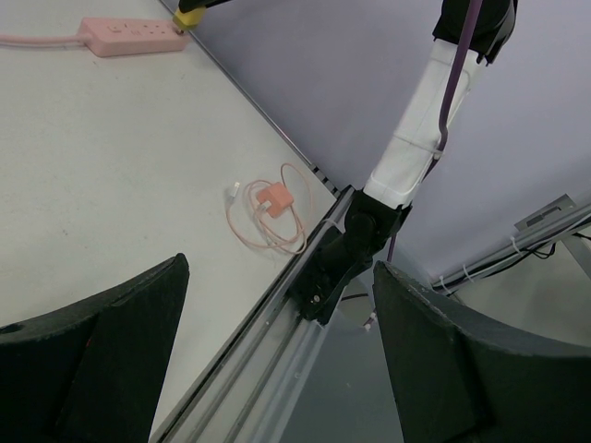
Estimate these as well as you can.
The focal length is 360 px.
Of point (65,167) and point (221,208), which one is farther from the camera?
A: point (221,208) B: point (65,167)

A

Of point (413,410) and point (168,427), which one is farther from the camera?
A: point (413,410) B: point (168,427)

B

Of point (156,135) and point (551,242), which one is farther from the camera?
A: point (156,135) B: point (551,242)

B

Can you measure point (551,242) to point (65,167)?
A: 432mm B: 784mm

B

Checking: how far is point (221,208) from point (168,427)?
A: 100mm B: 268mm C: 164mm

B

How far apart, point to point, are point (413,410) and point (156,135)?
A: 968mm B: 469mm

B

